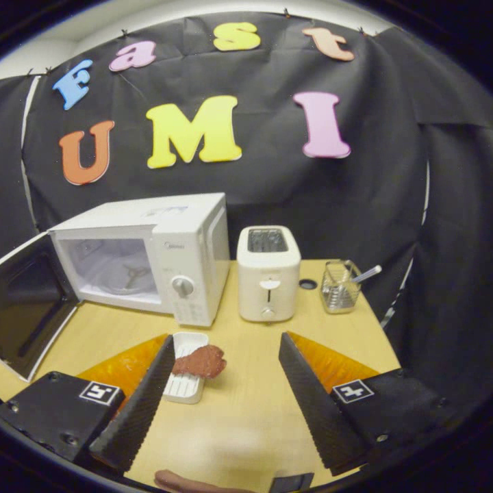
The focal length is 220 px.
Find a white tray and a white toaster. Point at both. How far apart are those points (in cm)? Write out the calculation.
White tray: at (184, 387), depth: about 28.8 cm
White toaster: at (269, 257), depth: about 41.4 cm
Offset in the image plane: about 27.9 cm
Depth offset = 41.4 - 28.8 = 12.6 cm
Total distance = sqrt(offset in the image plane^2 + depth offset^2) = sqrt(27.9^2 + 12.6^2) = 30.6 cm
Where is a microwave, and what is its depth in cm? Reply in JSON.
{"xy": [90, 264], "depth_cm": 58.7}
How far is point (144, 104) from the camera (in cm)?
63.5
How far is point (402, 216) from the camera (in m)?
0.629
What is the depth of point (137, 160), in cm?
73.6
